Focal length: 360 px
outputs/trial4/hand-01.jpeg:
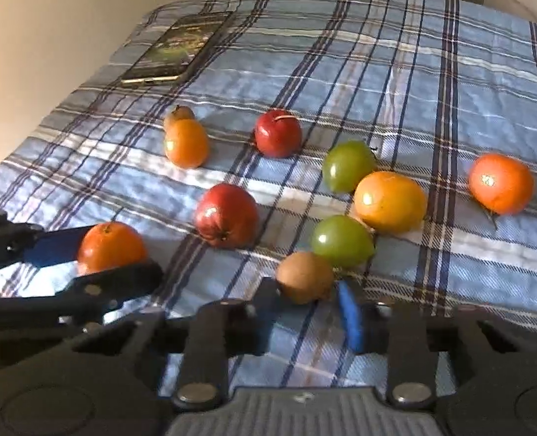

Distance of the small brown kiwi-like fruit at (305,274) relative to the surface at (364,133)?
5.1 inches
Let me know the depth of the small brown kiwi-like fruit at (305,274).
6.2 inches
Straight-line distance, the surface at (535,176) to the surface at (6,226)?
12.7 inches
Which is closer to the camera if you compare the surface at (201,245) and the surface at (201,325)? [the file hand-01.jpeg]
The surface at (201,325)
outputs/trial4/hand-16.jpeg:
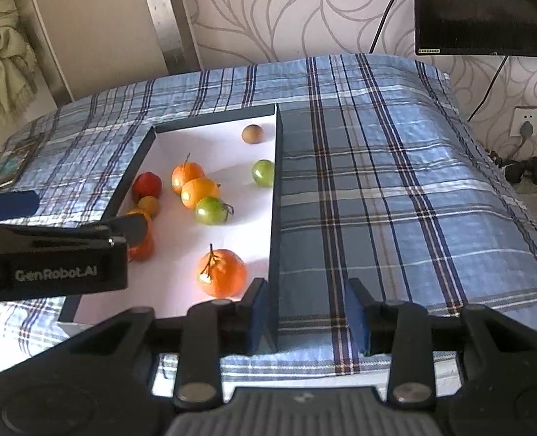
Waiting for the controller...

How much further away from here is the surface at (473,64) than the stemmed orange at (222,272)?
15.5 inches
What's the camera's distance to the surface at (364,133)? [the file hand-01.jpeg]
9.6 inches
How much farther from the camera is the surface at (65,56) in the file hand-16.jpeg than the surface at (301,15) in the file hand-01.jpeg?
12.8 inches
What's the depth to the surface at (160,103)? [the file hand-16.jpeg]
23.7 inches
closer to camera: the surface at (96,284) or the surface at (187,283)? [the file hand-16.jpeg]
The surface at (96,284)
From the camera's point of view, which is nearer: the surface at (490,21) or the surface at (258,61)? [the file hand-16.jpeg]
The surface at (490,21)
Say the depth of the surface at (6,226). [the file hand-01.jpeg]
6.3 inches
